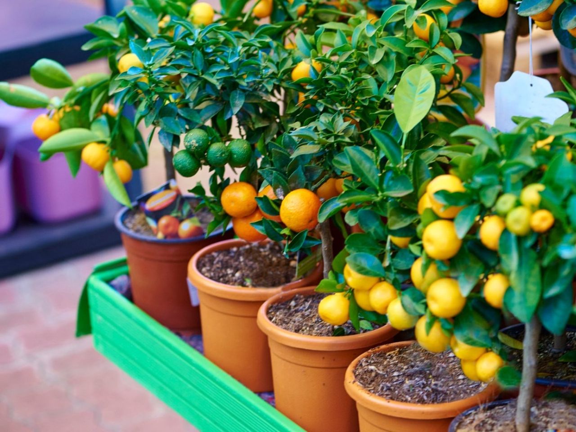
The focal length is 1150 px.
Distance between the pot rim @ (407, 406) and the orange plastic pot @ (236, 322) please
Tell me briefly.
About 0.33 meters.
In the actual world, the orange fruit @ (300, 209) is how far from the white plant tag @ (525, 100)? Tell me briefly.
0.27 meters or so.
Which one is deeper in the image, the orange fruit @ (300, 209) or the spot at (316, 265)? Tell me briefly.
The spot at (316, 265) lies farther out.
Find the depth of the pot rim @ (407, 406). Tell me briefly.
Somewhere near 1.15 meters.
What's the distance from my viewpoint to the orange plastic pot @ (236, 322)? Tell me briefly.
About 1.43 meters from the camera.
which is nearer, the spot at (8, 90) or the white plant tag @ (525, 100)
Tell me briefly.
The white plant tag @ (525, 100) sits closer.
